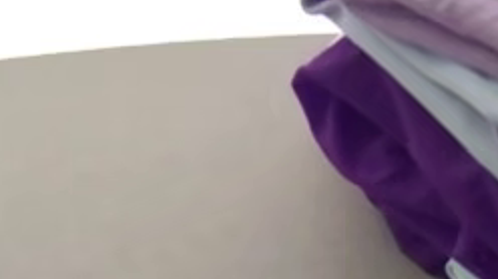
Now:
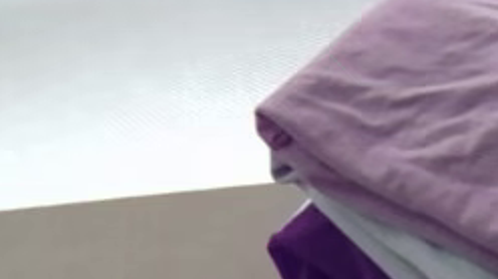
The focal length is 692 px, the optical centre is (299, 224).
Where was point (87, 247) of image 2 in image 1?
[91, 95]
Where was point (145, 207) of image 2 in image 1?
[154, 55]
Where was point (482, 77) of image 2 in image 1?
out of view
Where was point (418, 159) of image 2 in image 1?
out of view
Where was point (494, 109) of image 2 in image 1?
out of view
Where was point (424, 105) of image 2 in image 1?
out of view
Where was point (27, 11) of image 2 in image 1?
out of view
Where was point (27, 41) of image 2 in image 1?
out of view
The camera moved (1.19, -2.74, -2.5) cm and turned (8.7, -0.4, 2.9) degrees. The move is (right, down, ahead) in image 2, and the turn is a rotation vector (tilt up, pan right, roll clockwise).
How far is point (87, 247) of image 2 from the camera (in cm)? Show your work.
Same point in image 1: (91, 95)
Lens distortion: too large to triangulate
Depth by eye ≈ 45.7 cm
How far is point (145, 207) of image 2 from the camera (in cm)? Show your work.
Same point in image 1: (154, 55)
Lens distortion: too large to triangulate
Depth by eye ≈ 47.6 cm
